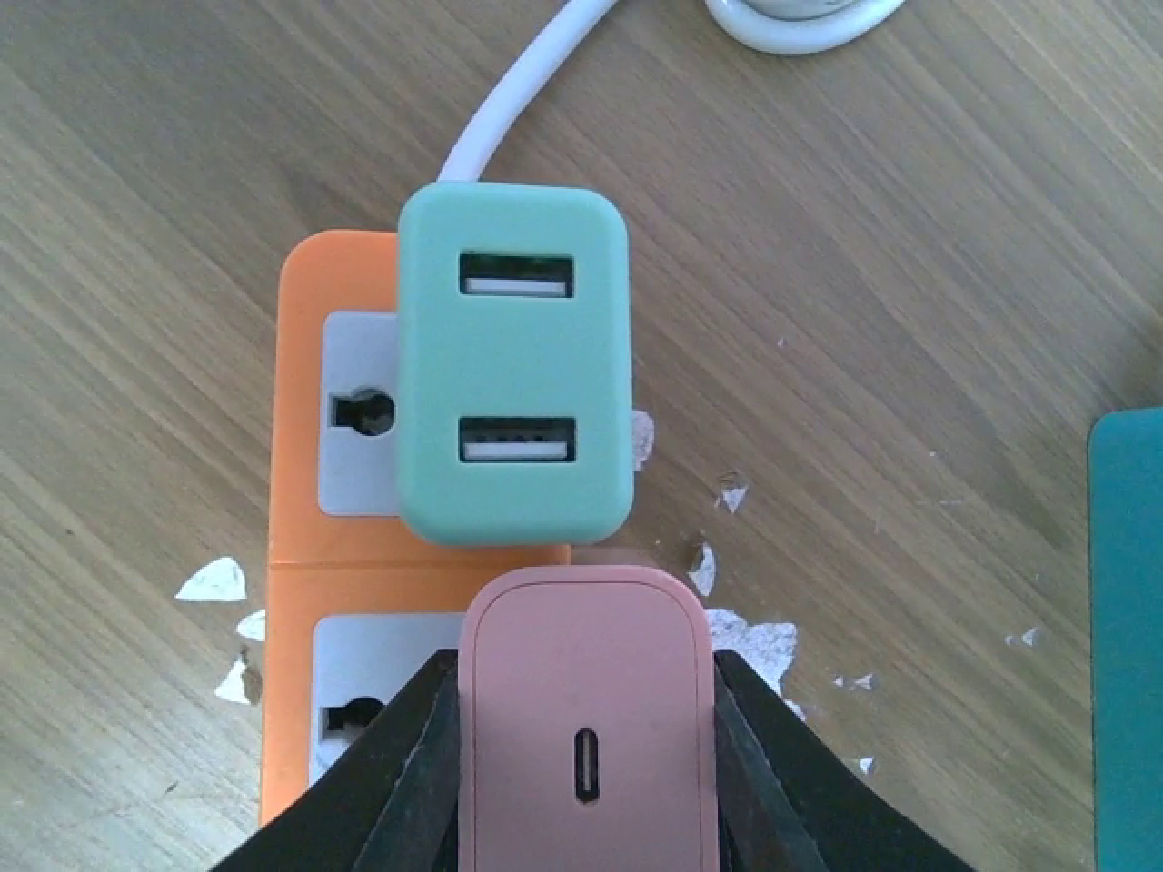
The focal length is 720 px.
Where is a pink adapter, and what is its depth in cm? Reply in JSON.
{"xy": [587, 671], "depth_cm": 8.3}
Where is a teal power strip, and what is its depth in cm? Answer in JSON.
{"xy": [1129, 436], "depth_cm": 16.3}
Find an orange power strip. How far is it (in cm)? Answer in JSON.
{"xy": [329, 564], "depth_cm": 10.5}
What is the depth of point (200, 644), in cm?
13.8
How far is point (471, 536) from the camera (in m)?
0.082
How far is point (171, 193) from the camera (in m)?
0.144
